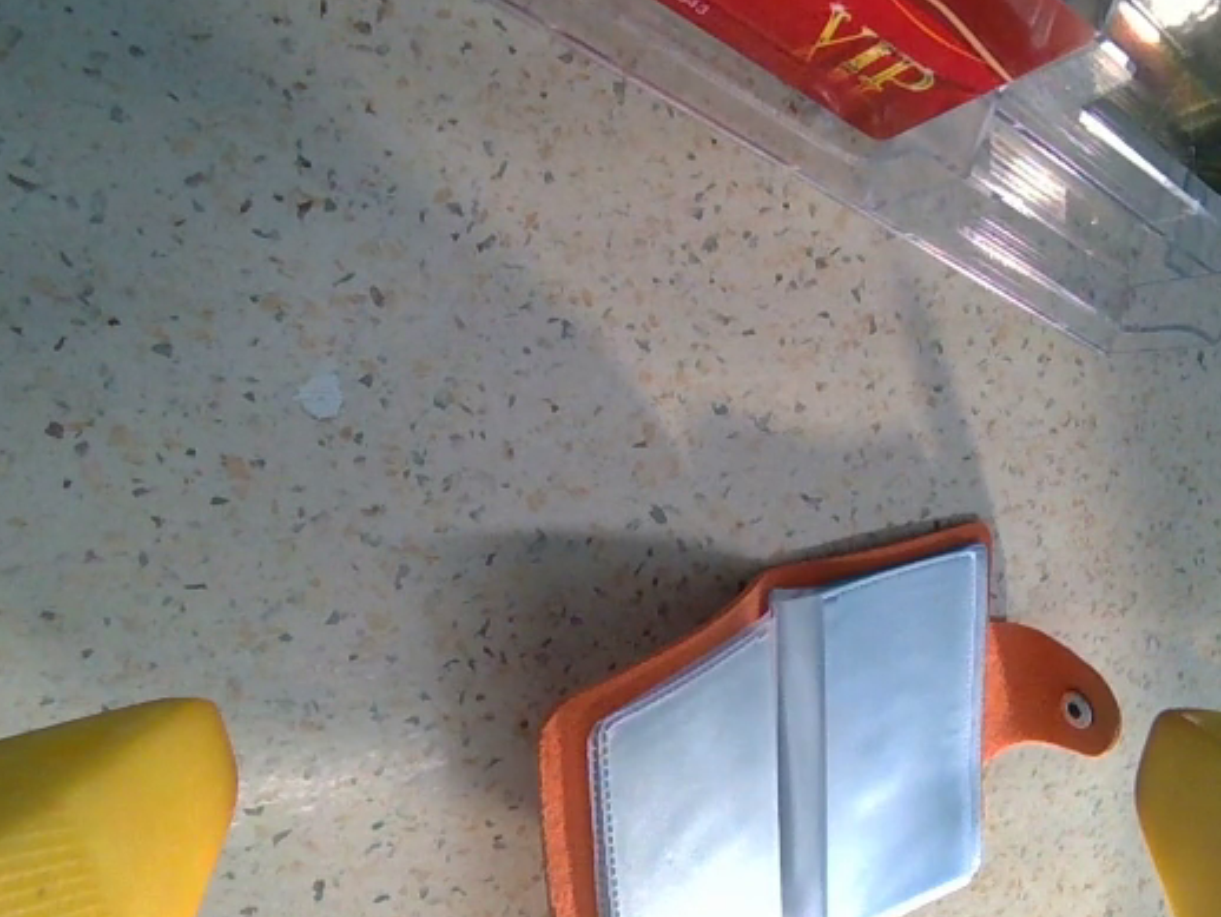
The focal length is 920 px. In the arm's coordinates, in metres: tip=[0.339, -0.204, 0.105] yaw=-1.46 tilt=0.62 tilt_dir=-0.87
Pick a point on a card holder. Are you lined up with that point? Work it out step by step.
Card holder: pixel (859, 727)
Where the gripper would land if lowered vertically: (430, 538)
Offset right in the picture ≈ 0.096 m
Offset up in the picture ≈ -0.056 m
Picture right, in the arm's axes = (cos(yaw), sin(yaw)) = (cos(-1.46), sin(-1.46)) = (0.111, -0.994)
Picture up, in the arm's axes = (-sin(yaw), cos(yaw)) = (0.994, 0.111)
Move = offset right × picture right + offset up × picture up = 0.096 × (0.111, -0.994) + (-0.056) × (0.994, 0.111) = (-0.045, -0.102) m
New position = tip + move = (0.339, -0.204) + (-0.045, -0.102) = (0.294, -0.306) m
Length of the move = √((-0.045)² + (-0.102)²) = 0.111 m
Lined up (within 0.02 m)? 0.111 ≥ 0.02, so no
